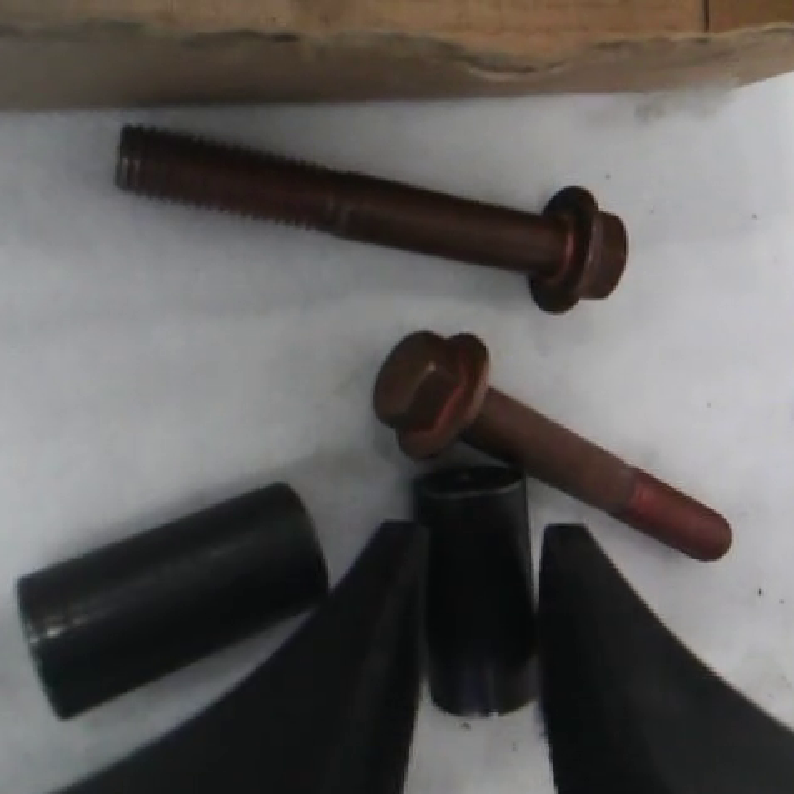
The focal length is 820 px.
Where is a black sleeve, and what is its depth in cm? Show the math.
Location: (473, 615)
Edge pixels: (466, 467), (490, 714)
Apparent span = √((490 - 466)² + (714 - 467)²) = 248 px
Physical span ≈ 3.4 cm
Distance = focal length × physical span / apparent span = 820 × 3.4 / 248 = 11.2 cm
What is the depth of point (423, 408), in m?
0.116
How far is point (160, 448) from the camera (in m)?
0.113
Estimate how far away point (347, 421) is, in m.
0.124
